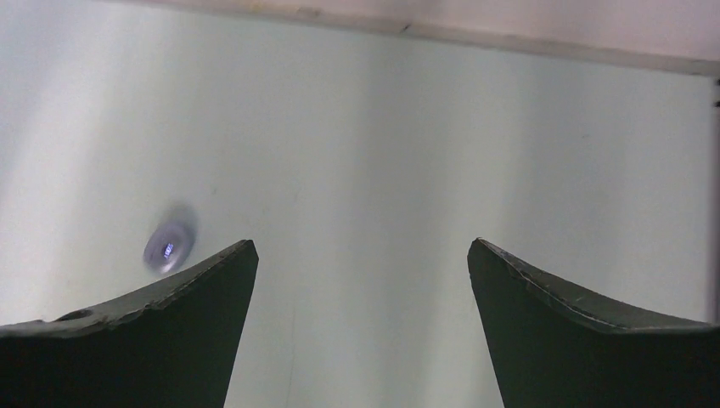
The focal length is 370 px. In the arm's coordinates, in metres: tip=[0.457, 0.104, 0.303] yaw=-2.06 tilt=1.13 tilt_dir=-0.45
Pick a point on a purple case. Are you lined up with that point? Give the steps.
Purple case: at (168, 246)
Spot straight below the gripper: (381, 278)
Gap right in the picture: about -0.251 m
Gap up in the picture: about 0.035 m
Picture right, in the arm's axes = (cos(yaw), sin(yaw)) = (cos(-2.06), sin(-2.06)) = (-0.470, -0.883)
Picture up, in the arm's axes = (-sin(yaw), cos(yaw)) = (0.883, -0.470)
Move = gap right * picture right + gap up * picture up = -0.251 * (-0.470, -0.883) + 0.035 * (0.883, -0.470) = (0.149, 0.205) m
Target = tip + move = (0.457, 0.104) + (0.149, 0.205) = (0.606, 0.309) m
Distance to move = sqrt(0.149^2 + 0.205^2) = 0.253 m
Lined up (within 0.02 m)? 0.253 >= 0.02, so no
